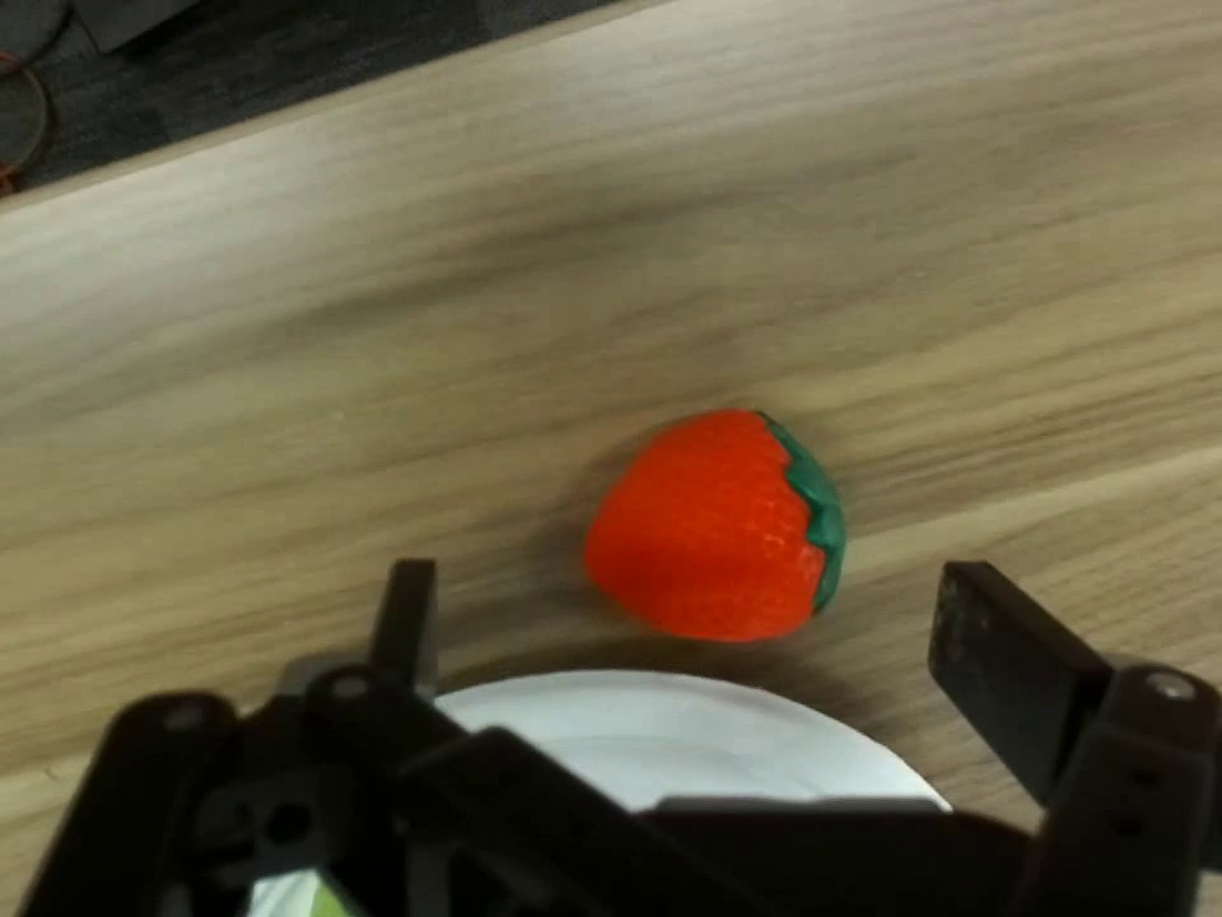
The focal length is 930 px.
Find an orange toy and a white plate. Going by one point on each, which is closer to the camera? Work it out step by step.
Orange toy: at (716, 536), depth: about 16.9 cm
White plate: at (658, 734), depth: about 20.4 cm
Comparison: 16.9 < 20.4
Closer to the camera: orange toy
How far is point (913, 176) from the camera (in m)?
0.190
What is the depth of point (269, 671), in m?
0.215
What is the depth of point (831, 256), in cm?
19.4
